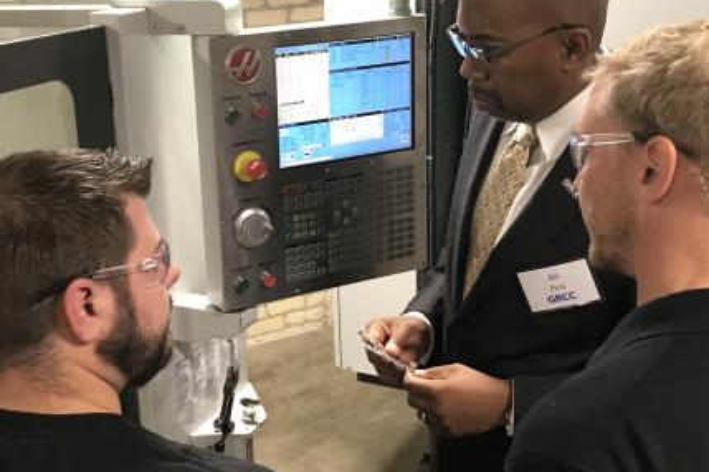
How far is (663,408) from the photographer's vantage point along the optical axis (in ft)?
2.86

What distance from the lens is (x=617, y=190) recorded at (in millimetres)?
1006

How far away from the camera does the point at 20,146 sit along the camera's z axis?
1530 millimetres

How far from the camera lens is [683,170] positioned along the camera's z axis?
0.94 metres

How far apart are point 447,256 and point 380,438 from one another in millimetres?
1775

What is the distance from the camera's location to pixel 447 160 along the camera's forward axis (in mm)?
2799

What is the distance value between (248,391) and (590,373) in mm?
1053

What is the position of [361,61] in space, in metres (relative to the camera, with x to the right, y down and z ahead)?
(0.01, -0.28, 1.52)

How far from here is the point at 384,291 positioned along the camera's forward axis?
310 cm

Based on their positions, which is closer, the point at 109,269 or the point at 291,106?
the point at 109,269

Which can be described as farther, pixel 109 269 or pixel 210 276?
pixel 210 276

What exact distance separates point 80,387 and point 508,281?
80 cm

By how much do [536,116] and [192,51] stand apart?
56cm

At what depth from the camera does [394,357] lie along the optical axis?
1.69 metres

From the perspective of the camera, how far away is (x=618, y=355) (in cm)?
92

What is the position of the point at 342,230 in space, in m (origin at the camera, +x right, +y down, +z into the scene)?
(-0.02, -0.01, 1.58)

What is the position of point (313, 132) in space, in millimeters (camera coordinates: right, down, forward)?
(-67, -167, 1513)

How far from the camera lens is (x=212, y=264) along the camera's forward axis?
4.86ft

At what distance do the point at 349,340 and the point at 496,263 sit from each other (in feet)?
5.85

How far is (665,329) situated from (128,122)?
0.86 meters
